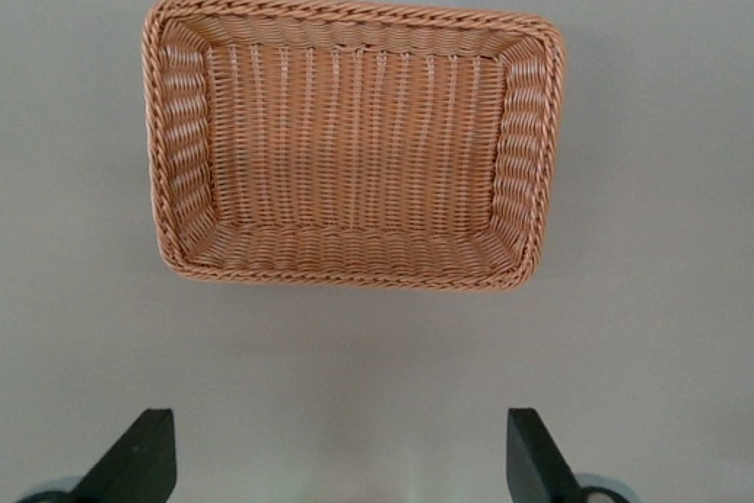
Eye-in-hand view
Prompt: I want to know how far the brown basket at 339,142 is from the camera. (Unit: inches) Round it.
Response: 21 in

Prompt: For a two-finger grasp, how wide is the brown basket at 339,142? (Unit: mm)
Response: 237 mm

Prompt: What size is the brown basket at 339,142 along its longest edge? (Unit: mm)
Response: 340 mm

